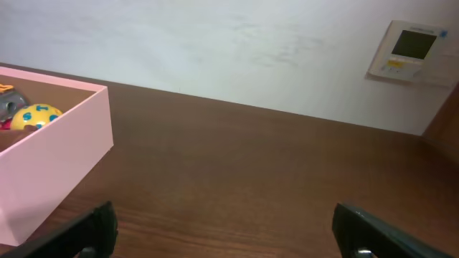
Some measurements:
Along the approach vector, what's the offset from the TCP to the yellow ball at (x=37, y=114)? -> 215 millimetres
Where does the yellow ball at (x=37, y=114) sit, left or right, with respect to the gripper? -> Left
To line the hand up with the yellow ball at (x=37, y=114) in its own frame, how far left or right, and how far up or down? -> Left: 256 millimetres; down: 40 millimetres
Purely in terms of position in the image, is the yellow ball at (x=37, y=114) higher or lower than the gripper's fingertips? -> Higher
